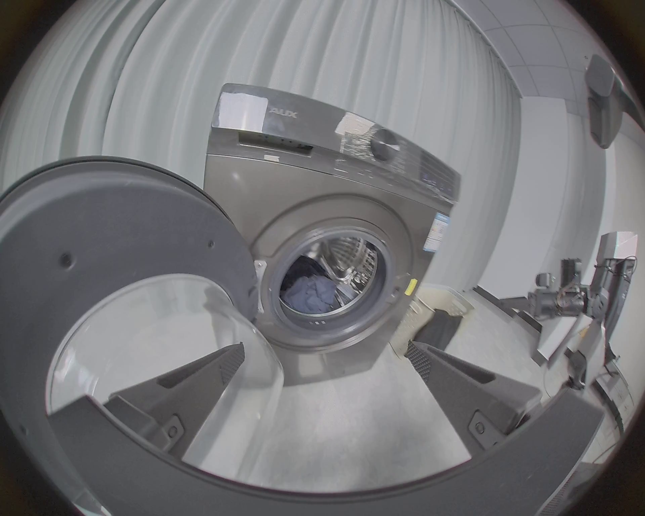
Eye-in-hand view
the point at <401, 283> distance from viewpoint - 0.478m
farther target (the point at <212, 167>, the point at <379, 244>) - The point at <379, 244>
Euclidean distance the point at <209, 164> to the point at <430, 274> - 1.647m
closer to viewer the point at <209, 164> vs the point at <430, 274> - The point at <209, 164>
